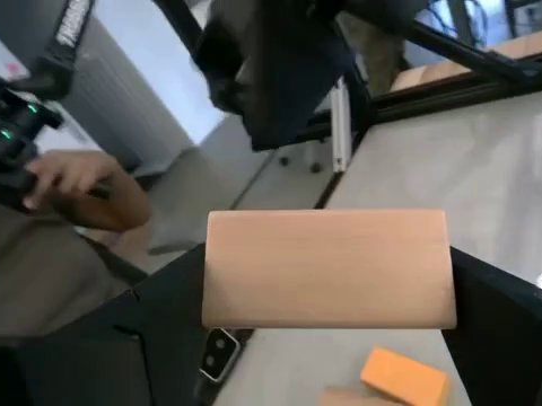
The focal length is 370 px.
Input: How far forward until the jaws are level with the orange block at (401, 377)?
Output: approximately 107 mm
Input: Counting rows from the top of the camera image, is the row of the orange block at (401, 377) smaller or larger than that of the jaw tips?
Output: larger
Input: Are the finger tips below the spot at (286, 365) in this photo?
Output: no
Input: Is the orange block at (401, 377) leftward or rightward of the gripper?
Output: right
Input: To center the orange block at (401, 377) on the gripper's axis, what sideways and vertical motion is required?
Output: 67 mm to the right and 159 mm down
